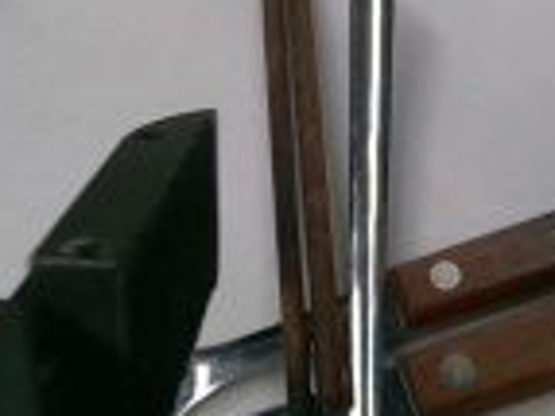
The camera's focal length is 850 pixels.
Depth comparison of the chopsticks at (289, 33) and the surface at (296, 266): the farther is the chopsticks at (289, 33).
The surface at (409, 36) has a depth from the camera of 0.21 metres.
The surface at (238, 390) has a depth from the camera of 0.16 metres.
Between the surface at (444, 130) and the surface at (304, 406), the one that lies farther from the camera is the surface at (444, 130).
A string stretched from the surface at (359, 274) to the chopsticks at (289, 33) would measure 0.07 metres.
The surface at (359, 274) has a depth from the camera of 0.17 metres.
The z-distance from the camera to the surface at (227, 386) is 0.16 metres.
